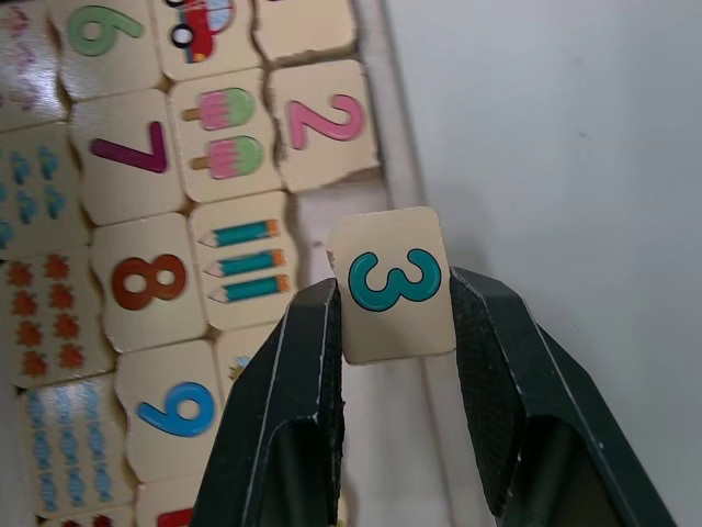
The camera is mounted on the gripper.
Is pixel (411, 147) more distant from the camera than 0.2 metres?
no
Looking at this photo, what's the depth of pixel (180, 219)? No need to be exact.
0.12 metres
What's the as-the-crow-flies distance from pixel (201, 120) to pixel (153, 366)? No need to be exact.
0.07 metres
depth of pixel (453, 46)
No need to be exact.
0.12 metres
Quick one: depth of pixel (153, 366)? No need to be exact.
0.12 metres
please estimate depth for pixel (252, 63)
No need to be exact.
0.12 metres
Estimate how far from the lens pixel (201, 120) is. No need to be exact.
0.12 metres
